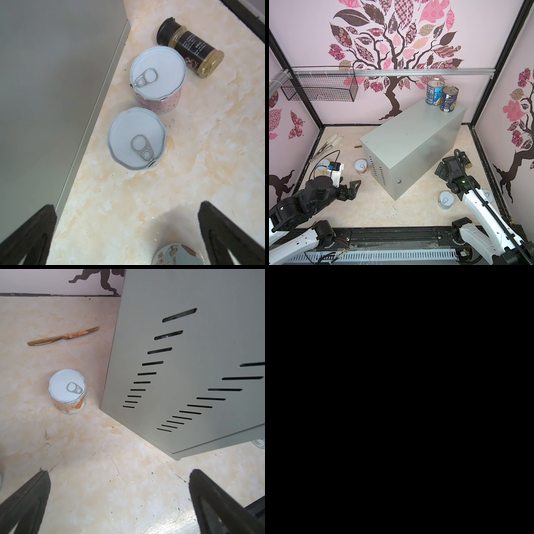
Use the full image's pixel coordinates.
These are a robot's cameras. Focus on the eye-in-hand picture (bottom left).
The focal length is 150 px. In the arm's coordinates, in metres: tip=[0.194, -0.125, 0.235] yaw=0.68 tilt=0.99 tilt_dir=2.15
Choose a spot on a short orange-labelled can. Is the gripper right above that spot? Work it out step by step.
Short orange-labelled can: at (68, 390)
Spot straight below the gripper: (99, 484)
Offset right in the picture ~ -0.076 m
Offset up in the picture ~ 0.156 m
Picture right, in the arm's axes = (cos(yaw), sin(yaw)) = (cos(0.68), sin(0.68)) = (0.778, 0.629)
Picture up, in the arm's axes = (-sin(yaw), cos(yaw)) = (-0.629, 0.778)
Move = offset right * picture right + offset up * picture up = -0.076 * (0.778, 0.629) + 0.156 * (-0.629, 0.778) = (-0.157, 0.074) m
Target = tip + move = (0.194, -0.125) + (-0.157, 0.074) = (0.037, -0.051) m
Distance to move = sqrt((-0.157)**2 + 0.074**2) = 0.174 m
Lined up (within 0.02 m)? 0.174 >= 0.02, so no
